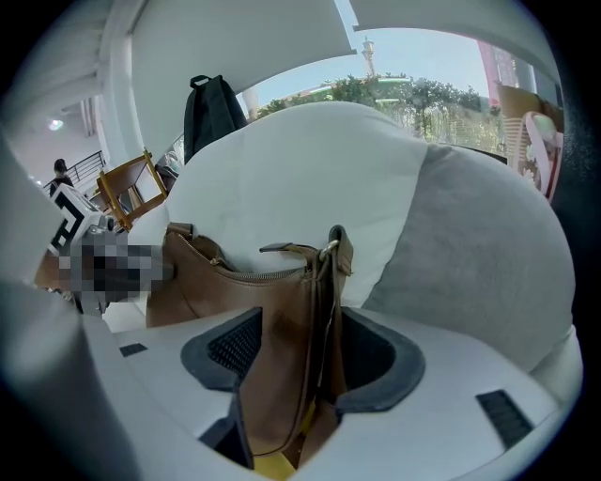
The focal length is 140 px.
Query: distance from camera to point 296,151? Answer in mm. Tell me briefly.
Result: Point 296,151 sits 143mm from the camera.
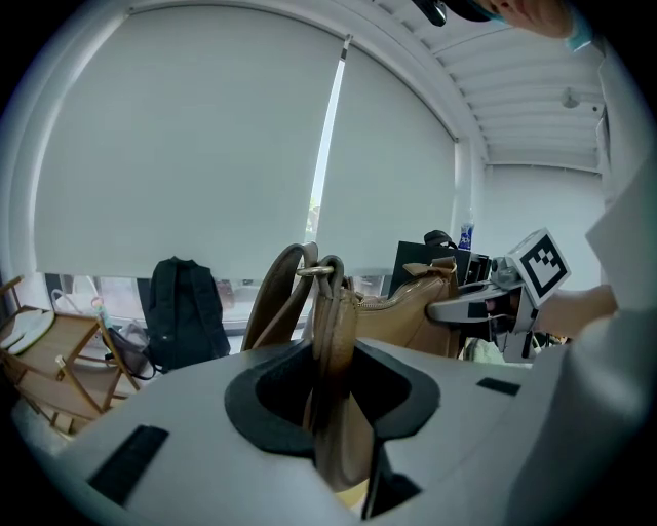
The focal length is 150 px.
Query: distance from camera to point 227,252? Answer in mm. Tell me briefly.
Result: Point 227,252 sits 642mm from the camera.
